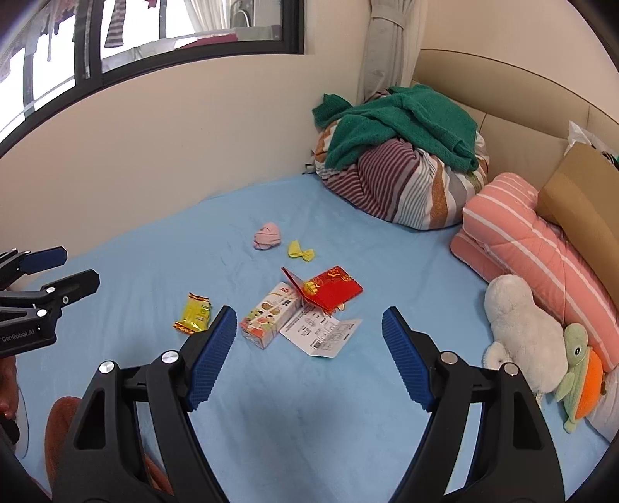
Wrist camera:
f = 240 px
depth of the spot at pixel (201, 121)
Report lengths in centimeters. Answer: That's 61.4 centimeters.
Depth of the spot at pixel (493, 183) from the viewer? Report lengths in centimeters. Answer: I'd estimate 45.0 centimeters.
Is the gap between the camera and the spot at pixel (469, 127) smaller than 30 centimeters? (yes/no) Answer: No.
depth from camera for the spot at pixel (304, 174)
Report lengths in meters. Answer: The camera is 0.911 meters from the spot at pixel (304, 174).
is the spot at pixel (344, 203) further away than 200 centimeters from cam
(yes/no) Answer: No.
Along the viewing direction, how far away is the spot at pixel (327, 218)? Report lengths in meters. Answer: Somewhere near 0.662 meters.
